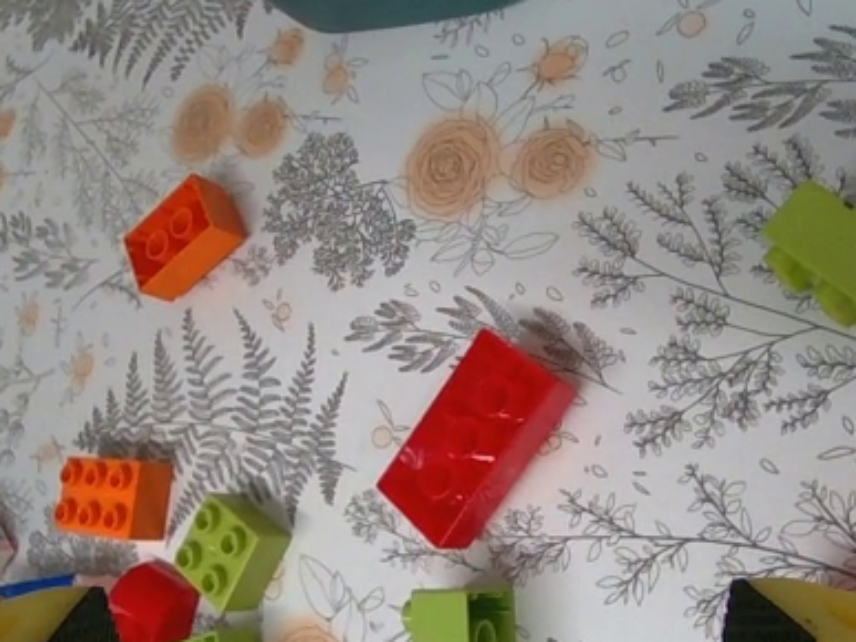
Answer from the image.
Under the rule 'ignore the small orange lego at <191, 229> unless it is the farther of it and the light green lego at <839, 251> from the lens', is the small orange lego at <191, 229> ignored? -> No
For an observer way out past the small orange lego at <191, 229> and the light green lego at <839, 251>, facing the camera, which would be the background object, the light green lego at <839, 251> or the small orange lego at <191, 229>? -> The light green lego
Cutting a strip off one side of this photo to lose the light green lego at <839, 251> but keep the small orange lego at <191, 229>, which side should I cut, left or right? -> Right
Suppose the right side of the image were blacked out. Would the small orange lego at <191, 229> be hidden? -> No
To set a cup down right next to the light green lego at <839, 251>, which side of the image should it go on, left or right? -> Right
